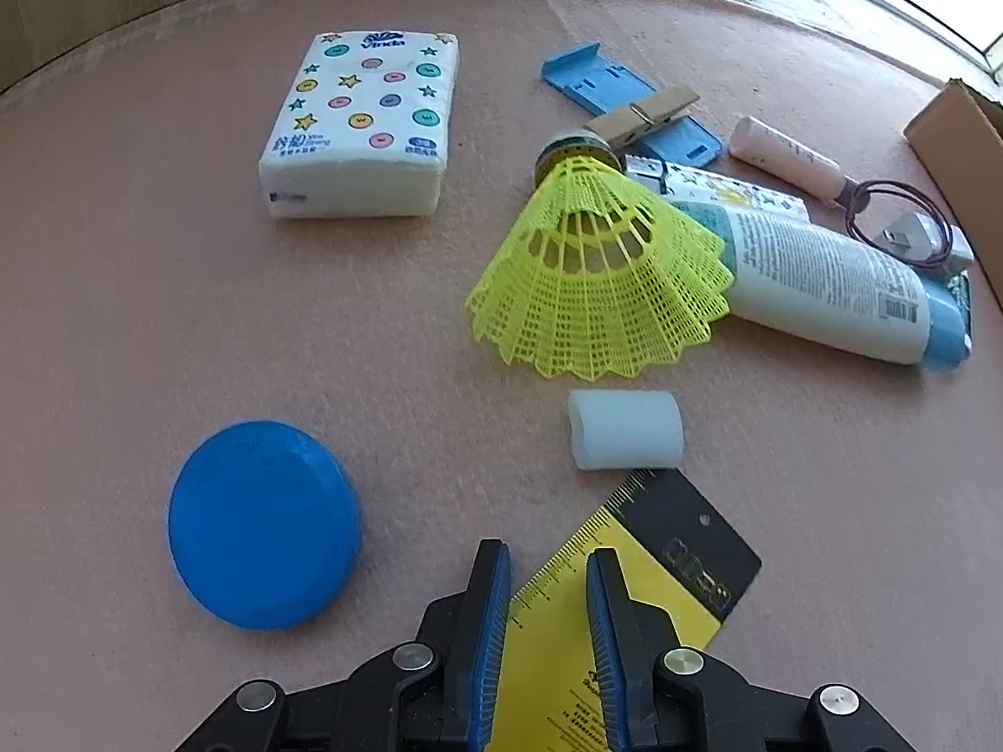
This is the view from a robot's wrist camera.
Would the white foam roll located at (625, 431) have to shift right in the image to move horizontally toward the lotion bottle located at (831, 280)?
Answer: Yes
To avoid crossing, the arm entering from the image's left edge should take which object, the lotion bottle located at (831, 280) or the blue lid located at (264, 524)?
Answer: The blue lid
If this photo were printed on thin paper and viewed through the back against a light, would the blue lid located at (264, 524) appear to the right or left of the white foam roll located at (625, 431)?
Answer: Right
